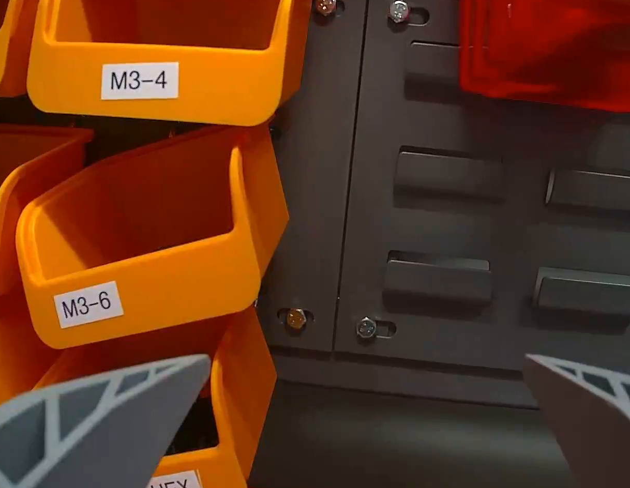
From this vantage point, how far off is the point at (101, 196), in mm? -> roughly 228mm
how far away is the point at (115, 218) from the camera in this shot
(in mm) -> roughly 236mm
For this photo, is the point at (270, 111) or the point at (115, 24) closer to the camera? -> the point at (270, 111)
closer one? the point at (93, 0) / the point at (174, 401) -> the point at (174, 401)
